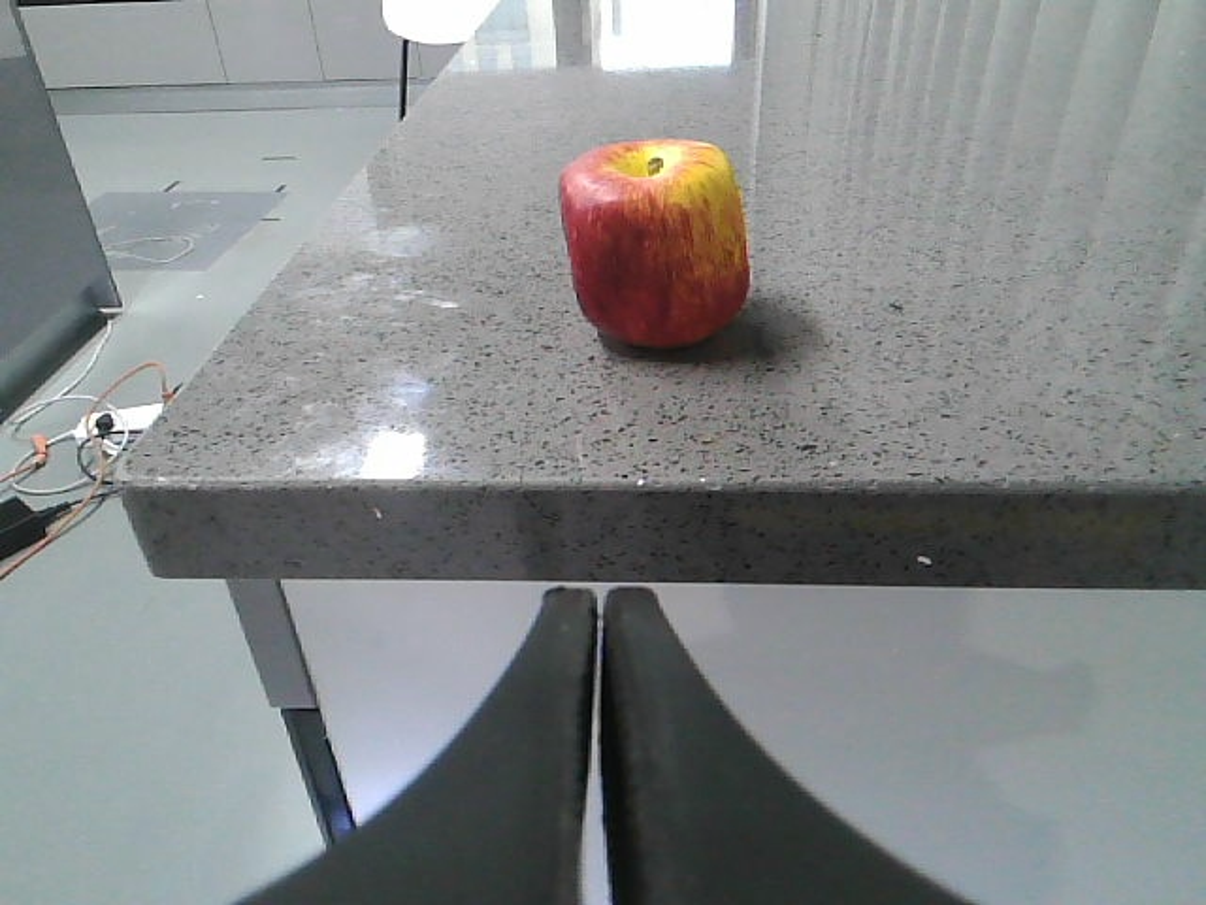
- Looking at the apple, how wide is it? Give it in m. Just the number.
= 0.060
